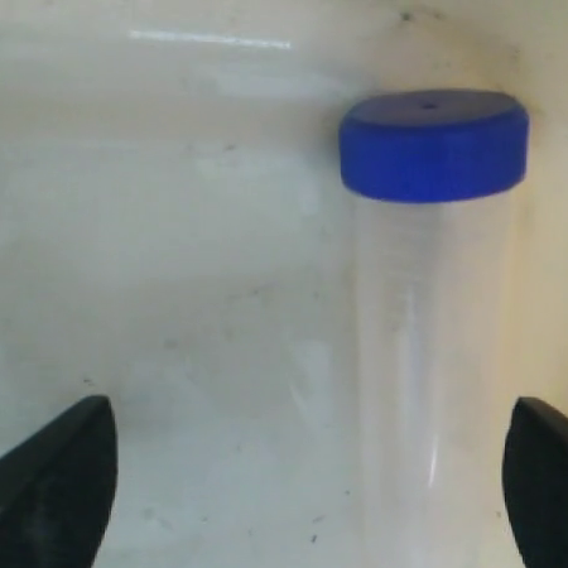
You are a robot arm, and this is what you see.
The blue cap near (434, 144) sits 60 millimetres from the gripper's fingertips.
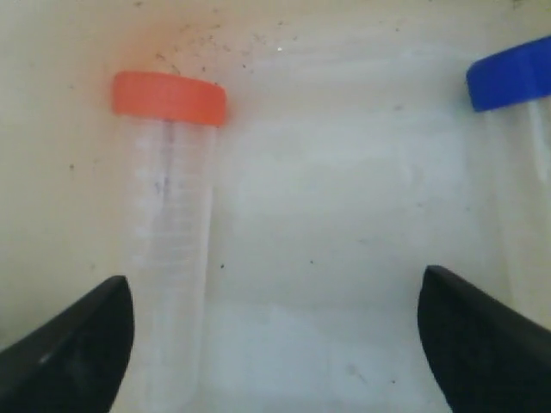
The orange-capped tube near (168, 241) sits 47 millimetres from the gripper's fingertips.
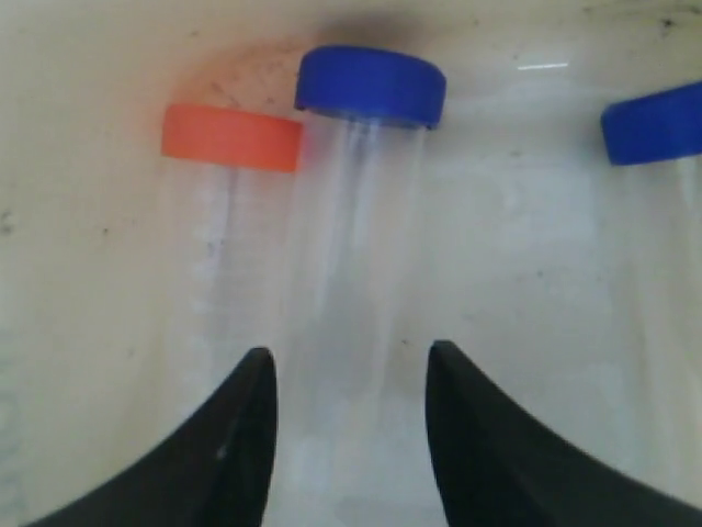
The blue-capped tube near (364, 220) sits 43 millimetres from the gripper's fingertips.
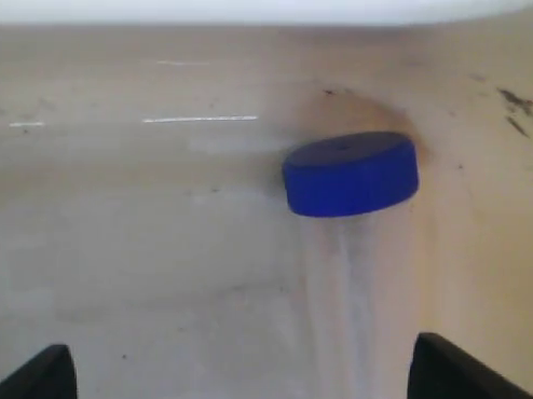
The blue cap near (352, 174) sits 53 millimetres from the gripper's fingertips.
